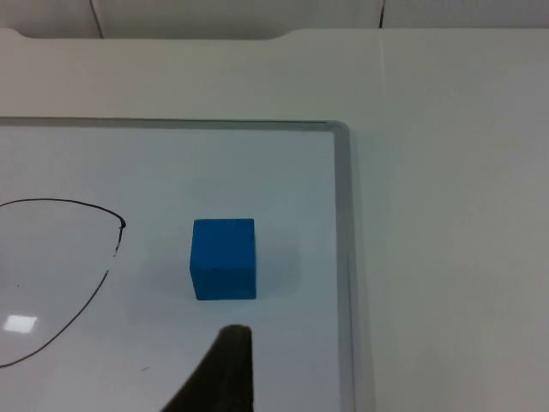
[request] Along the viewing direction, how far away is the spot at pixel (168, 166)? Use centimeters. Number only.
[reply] 53.6
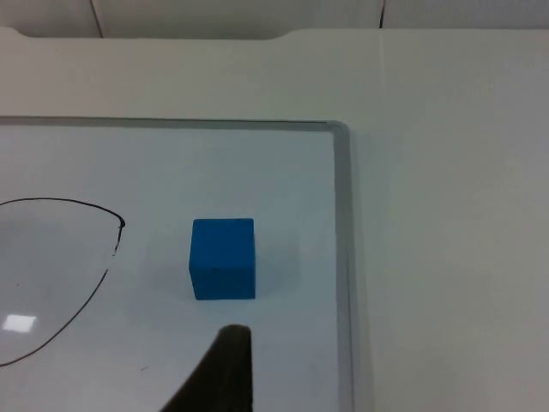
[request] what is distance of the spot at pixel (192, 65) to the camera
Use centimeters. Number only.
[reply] 64.6
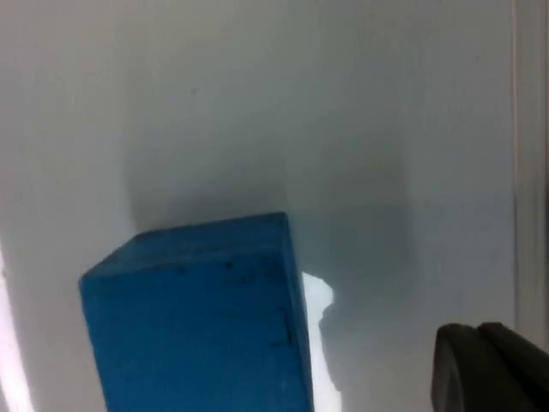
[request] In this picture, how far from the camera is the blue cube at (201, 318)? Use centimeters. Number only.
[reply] 12.2
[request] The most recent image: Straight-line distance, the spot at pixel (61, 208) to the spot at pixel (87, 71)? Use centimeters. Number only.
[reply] 4.5
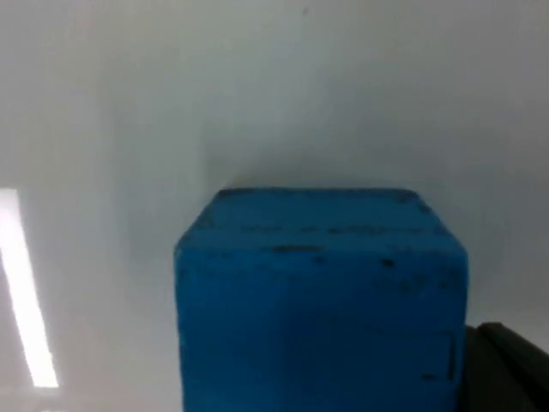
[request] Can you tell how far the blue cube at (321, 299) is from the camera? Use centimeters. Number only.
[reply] 8.9
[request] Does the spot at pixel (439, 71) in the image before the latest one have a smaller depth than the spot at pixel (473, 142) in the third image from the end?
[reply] yes
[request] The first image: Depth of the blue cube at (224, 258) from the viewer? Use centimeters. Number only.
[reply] 39.4
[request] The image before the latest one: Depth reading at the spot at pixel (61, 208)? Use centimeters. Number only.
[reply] 17.5
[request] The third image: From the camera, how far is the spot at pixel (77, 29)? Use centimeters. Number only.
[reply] 16.4
